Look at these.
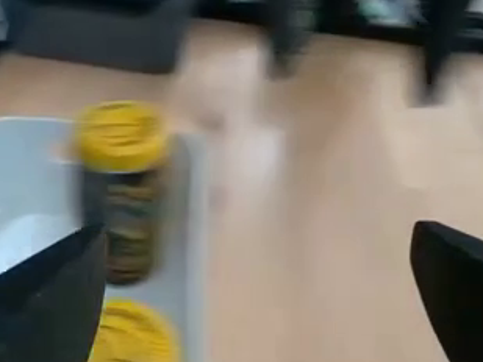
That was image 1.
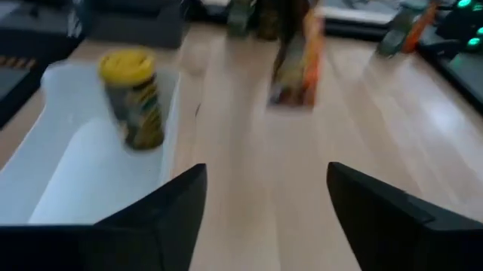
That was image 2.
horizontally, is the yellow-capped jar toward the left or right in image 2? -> Left.
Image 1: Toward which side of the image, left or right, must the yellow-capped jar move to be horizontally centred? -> Right.
